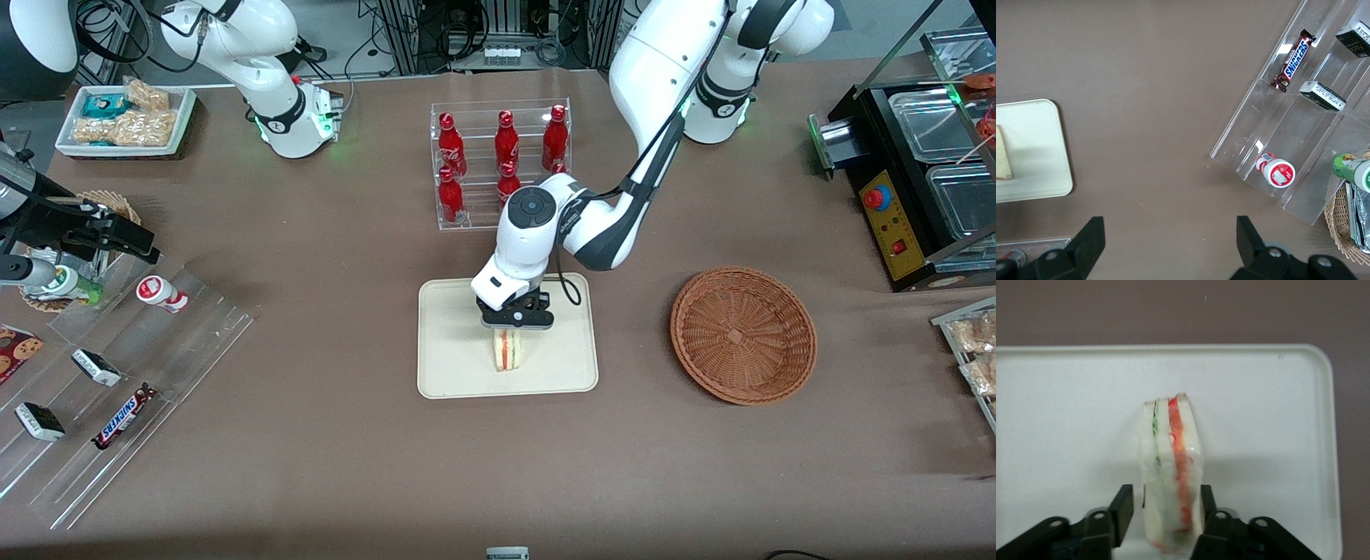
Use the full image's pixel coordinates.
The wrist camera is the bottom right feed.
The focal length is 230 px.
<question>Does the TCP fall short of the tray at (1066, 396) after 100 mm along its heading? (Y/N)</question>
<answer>N</answer>
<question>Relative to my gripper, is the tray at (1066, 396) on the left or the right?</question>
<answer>It's left for the tray at (1066, 396).</answer>
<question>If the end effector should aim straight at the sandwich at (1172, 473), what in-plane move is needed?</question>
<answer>Translate 3 mm right and 16 mm up.</answer>
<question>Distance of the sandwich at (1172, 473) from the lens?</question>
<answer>Looks like 163 mm.</answer>
